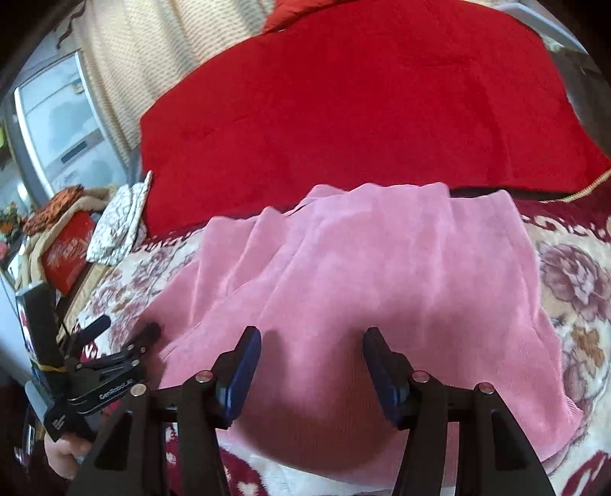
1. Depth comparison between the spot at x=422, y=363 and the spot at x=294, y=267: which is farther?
The spot at x=294, y=267.
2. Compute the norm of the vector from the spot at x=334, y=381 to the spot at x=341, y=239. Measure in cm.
11.7cm.
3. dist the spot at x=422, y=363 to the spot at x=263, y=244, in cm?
20.1cm.
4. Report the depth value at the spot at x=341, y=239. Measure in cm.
19.1cm.
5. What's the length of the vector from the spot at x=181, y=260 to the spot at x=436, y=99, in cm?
54.7cm.
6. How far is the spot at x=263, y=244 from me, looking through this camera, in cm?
25.7cm.
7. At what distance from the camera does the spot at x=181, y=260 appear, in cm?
37.5cm.
